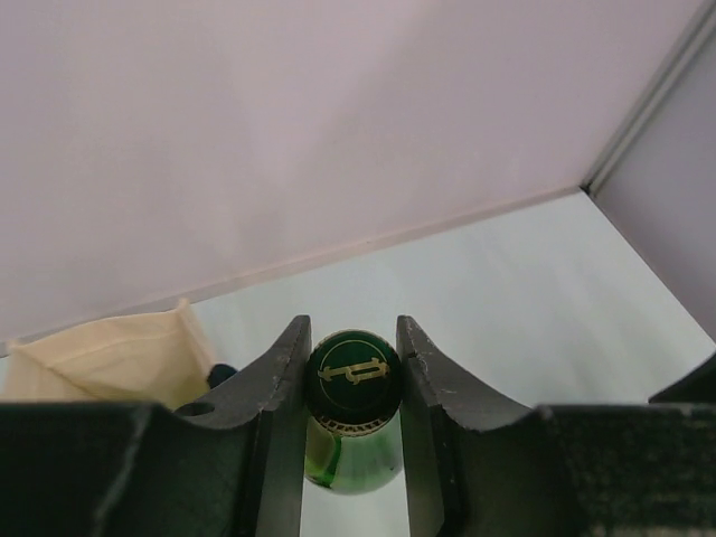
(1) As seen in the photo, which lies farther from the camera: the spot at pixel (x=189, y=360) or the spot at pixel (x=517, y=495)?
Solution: The spot at pixel (x=189, y=360)
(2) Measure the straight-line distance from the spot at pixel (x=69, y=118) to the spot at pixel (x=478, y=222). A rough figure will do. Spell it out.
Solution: Sixty-one centimetres
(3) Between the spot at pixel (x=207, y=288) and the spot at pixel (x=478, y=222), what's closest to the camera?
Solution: The spot at pixel (x=207, y=288)
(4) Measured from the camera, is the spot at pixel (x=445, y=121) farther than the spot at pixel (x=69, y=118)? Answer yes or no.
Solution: Yes
